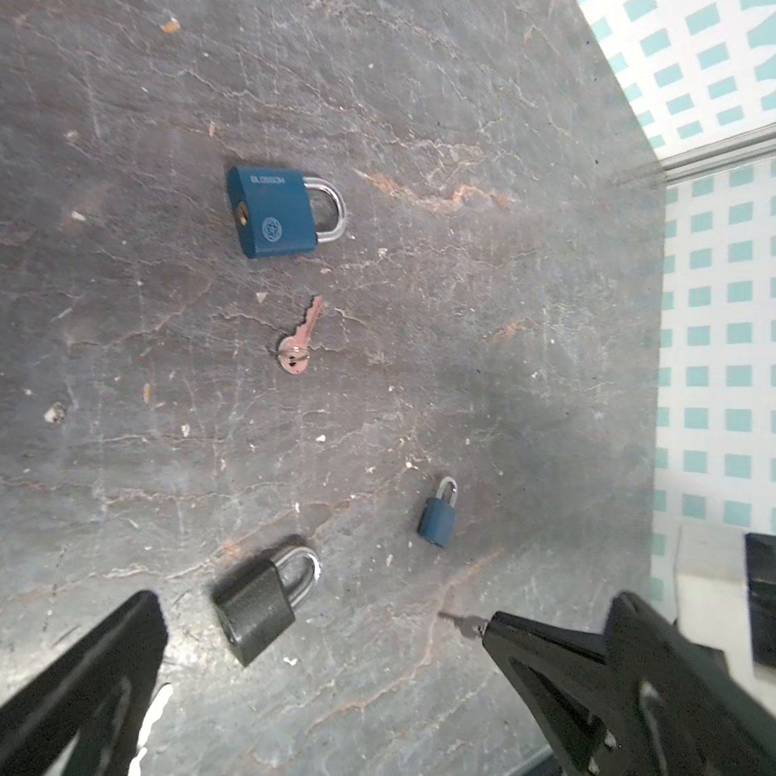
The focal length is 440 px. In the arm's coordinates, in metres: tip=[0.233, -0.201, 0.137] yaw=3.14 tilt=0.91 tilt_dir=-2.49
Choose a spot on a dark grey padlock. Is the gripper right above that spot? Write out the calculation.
Dark grey padlock: pixel (260, 612)
Where the gripper would land: (158, 508)
Error right in the picture: about 0.038 m
Error up in the picture: about -0.048 m
Picture right, in the arm's axes = (cos(yaw), sin(yaw)) = (cos(3.14), sin(3.14)) = (-1.000, 0.002)
Picture up, in the arm's axes = (-sin(yaw), cos(yaw)) = (-0.002, -1.000)
Move = error right * picture right + error up * picture up = 0.038 * (-1.000, 0.002) + (-0.048) * (-0.002, -1.000) = (-0.038, 0.048) m
New position = tip + move = (0.233, -0.201) + (-0.038, 0.048) = (0.195, -0.153) m
Distance to move = sqrt((-0.038)^2 + 0.048^2) = 0.061 m
Lined up (within 0.02 m)? 0.061 >= 0.02, so no
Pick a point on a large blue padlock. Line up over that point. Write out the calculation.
Large blue padlock: pixel (275, 214)
Where the gripper would land: (158, 508)
Error right in the picture: about 0.045 m
Error up in the picture: about 0.122 m
Picture right, in the arm's axes = (cos(yaw), sin(yaw)) = (cos(3.14), sin(3.14)) = (-1.000, 0.002)
Picture up, in the arm's axes = (-sin(yaw), cos(yaw)) = (-0.002, -1.000)
Move = error right * picture right + error up * picture up = 0.045 * (-1.000, 0.002) + 0.122 * (-0.002, -1.000) = (-0.045, -0.122) m
New position = tip + move = (0.233, -0.201) + (-0.045, -0.122) = (0.188, -0.323) m
Distance to move = sqrt((-0.045)^2 + (-0.122)^2) = 0.130 m
Lined up before the move (within 0.02 m)? 0.130 >= 0.02, so no
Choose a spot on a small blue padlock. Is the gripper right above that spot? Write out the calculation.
Small blue padlock: pixel (435, 519)
Where the gripper would land: (158, 508)
Error right in the picture: about 0.164 m
Error up in the picture: about -0.035 m
Picture right, in the arm's axes = (cos(yaw), sin(yaw)) = (cos(3.14), sin(3.14)) = (-1.000, 0.002)
Picture up, in the arm's axes = (-sin(yaw), cos(yaw)) = (-0.002, -1.000)
Move = error right * picture right + error up * picture up = 0.164 * (-1.000, 0.002) + (-0.035) * (-0.002, -1.000) = (-0.164, 0.035) m
New position = tip + move = (0.233, -0.201) + (-0.164, 0.035) = (0.069, -0.166) m
Distance to move = sqrt((-0.164)^2 + 0.035^2) = 0.168 m
Lined up (within 0.02 m)? 0.168 >= 0.02, so no
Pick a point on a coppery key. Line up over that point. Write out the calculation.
Coppery key: pixel (302, 330)
Where the gripper would land: (158, 508)
Error right in the picture: about 0.068 m
Error up in the picture: about 0.074 m
Picture right, in the arm's axes = (cos(yaw), sin(yaw)) = (cos(3.14), sin(3.14)) = (-1.000, 0.002)
Picture up, in the arm's axes = (-sin(yaw), cos(yaw)) = (-0.002, -1.000)
Move = error right * picture right + error up * picture up = 0.068 * (-1.000, 0.002) + 0.074 * (-0.002, -1.000) = (-0.068, -0.074) m
New position = tip + move = (0.233, -0.201) + (-0.068, -0.074) = (0.165, -0.275) m
Distance to move = sqrt((-0.068)^2 + (-0.074)^2) = 0.100 m
Lined up before the move (within 0.02 m)? 0.100 >= 0.02, so no
